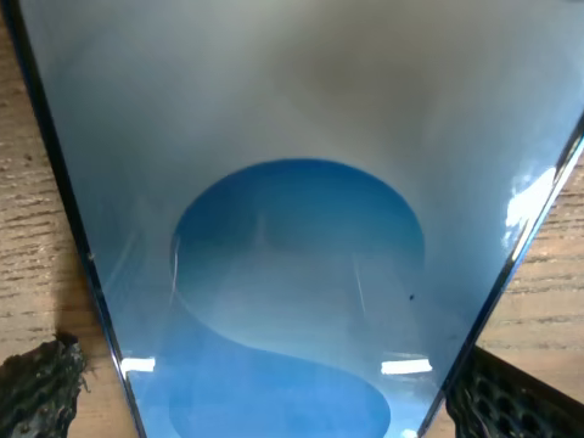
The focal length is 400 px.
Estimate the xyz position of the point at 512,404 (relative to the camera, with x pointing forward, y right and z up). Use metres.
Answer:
(0.076, 0.041, -0.035)

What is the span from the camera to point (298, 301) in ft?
0.27

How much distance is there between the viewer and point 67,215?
0.231 ft

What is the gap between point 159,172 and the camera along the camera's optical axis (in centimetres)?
6.5

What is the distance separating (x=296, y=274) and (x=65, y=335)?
58 millimetres

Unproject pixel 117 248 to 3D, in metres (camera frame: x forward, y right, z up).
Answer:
(0.074, -0.034, -0.006)

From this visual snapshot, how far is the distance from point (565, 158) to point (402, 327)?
0.146ft

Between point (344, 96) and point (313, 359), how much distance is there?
0.06 m

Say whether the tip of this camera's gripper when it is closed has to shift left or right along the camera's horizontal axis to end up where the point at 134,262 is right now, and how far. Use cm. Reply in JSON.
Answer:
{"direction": "left", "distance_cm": 2.4}

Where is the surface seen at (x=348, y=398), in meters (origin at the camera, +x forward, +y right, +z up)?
(0.100, 0.014, -0.045)

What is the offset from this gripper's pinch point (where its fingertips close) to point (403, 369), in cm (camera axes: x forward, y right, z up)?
(0.0, 3.3, -0.2)

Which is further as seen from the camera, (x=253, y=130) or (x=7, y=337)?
(x=7, y=337)

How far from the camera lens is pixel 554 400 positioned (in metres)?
0.07

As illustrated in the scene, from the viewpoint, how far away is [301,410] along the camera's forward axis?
0.334 ft

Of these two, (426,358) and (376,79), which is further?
(426,358)

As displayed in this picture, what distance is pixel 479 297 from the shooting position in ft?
0.28

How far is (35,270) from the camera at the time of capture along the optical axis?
3.08 inches

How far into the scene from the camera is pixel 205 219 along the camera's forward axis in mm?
70

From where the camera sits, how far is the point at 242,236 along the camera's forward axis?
0.238ft

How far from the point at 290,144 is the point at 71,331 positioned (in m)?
0.07

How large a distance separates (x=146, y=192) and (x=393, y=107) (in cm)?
4.3

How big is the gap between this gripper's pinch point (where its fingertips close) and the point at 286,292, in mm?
25

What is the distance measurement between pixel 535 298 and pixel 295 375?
0.06 meters

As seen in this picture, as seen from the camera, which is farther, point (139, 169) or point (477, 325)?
point (477, 325)
